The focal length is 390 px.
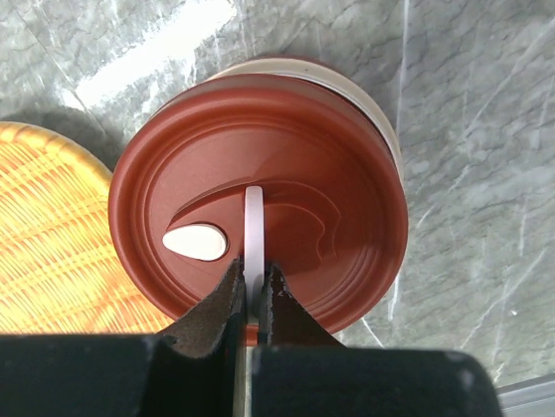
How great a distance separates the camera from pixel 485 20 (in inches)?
7.40

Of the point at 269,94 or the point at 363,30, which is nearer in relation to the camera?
the point at 269,94

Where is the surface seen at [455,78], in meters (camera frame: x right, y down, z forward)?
(0.091, -0.067, 0.200)

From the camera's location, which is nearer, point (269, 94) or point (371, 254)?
point (269, 94)

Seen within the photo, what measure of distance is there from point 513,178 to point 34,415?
25.0cm

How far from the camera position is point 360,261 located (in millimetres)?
151

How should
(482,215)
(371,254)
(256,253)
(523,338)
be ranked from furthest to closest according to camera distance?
1. (523,338)
2. (482,215)
3. (371,254)
4. (256,253)

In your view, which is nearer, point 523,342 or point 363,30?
point 363,30

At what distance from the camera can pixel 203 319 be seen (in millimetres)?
86

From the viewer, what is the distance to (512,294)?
0.851ft

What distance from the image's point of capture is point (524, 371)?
0.291 meters

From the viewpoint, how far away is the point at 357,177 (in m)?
0.135

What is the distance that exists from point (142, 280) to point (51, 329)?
0.186 meters

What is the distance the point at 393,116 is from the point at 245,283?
0.456 ft

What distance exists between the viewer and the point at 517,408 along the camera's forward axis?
1.016 ft

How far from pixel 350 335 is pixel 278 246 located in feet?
0.553

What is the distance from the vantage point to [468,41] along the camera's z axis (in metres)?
0.193

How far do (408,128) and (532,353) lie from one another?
203mm

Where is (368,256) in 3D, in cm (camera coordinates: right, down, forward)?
(3.5, 1.8, 15.0)

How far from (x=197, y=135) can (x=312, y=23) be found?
10.2 centimetres

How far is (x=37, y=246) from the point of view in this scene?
0.255 metres

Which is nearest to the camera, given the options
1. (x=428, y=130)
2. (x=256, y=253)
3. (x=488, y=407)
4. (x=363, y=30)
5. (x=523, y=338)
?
(x=488, y=407)

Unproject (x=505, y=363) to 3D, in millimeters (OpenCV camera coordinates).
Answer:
(173, 117, 289)
